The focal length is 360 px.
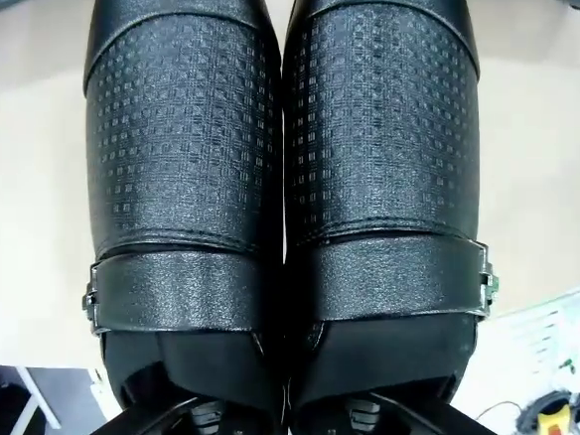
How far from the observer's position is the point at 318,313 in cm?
9.8

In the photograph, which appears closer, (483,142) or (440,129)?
(440,129)

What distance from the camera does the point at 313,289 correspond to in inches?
3.97

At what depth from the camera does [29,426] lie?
1.255 meters

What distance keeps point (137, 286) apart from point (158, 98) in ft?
0.174

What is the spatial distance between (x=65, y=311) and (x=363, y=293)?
0.304m

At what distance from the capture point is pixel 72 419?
1506mm

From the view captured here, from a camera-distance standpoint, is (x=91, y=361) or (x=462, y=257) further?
(x=91, y=361)

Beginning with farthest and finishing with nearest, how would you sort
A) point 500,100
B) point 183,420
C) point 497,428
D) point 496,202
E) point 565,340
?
point 497,428
point 565,340
point 496,202
point 500,100
point 183,420

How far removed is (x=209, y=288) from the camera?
0.300 feet

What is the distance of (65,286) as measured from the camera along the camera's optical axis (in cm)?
27.6

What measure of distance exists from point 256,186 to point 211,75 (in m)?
0.035

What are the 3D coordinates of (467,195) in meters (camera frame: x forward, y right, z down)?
(0.106, 0.057, -0.007)

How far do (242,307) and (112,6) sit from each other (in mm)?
106

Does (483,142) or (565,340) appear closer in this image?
(483,142)

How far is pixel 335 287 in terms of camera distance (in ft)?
0.315

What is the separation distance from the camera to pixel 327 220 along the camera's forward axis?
101 mm

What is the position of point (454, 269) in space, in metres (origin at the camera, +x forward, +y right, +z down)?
(0.096, 0.047, 0.015)

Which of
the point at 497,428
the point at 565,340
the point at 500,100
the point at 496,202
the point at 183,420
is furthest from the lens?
the point at 497,428

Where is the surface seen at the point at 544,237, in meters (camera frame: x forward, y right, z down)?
(0.316, 0.271, 0.020)

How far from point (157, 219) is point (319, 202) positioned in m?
0.046

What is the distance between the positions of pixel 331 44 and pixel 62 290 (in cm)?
30.4

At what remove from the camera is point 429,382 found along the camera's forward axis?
92 mm
